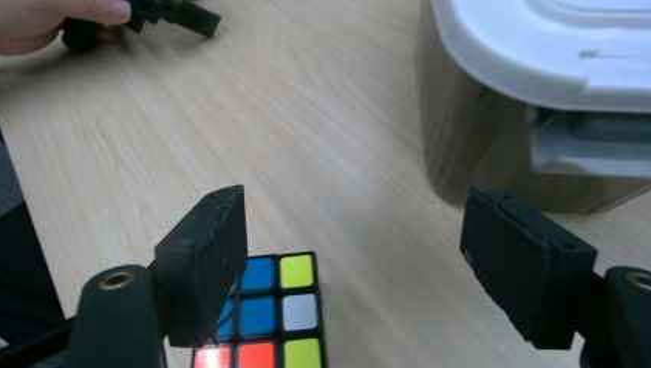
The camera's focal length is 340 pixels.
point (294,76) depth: 12in
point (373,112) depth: 11in
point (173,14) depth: 12in
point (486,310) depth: 8in
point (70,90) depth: 12in
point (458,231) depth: 9in
